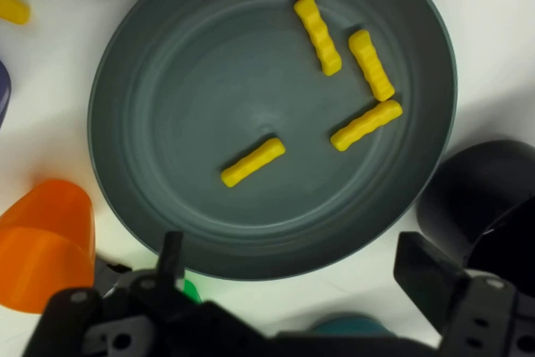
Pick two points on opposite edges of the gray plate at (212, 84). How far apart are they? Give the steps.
True size ≈ 25.4 cm
Edge pixels: (89, 139), (446, 139)
Apparent size = 446 − 89 = 357 px
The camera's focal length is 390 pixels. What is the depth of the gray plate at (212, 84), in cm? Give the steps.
Distance = focal length × true size ÷ apparent size = 390 × 25.4 ÷ 357 = 27.7 cm
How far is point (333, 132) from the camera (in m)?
0.307
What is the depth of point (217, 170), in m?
0.317
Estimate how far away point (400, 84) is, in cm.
28.8
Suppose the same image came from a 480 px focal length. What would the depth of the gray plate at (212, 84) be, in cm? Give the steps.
Distance = focal length × true size ÷ apparent size = 480 × 25.4 ÷ 357 = 34.2 cm
